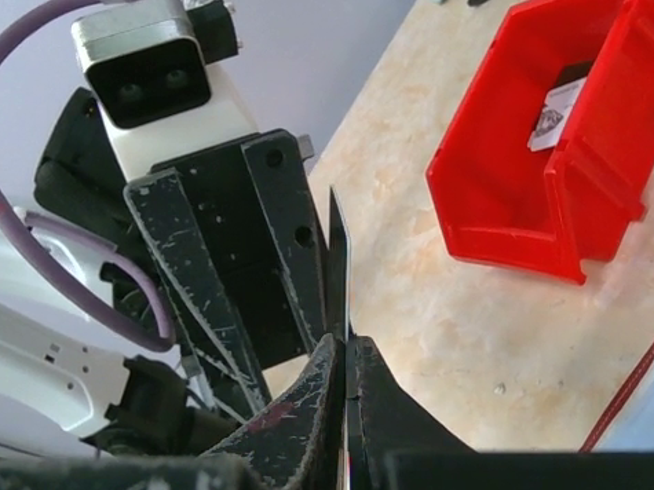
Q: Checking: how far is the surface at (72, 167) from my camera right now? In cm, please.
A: 30.2 centimetres
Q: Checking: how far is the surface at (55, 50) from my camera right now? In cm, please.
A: 73.5 centimetres
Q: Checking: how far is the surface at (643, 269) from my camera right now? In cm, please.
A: 32.1 centimetres
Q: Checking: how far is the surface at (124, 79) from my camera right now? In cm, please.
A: 21.9 centimetres
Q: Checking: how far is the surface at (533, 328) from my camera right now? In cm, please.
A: 36.6 centimetres
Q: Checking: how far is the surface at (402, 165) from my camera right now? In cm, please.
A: 61.4 centimetres
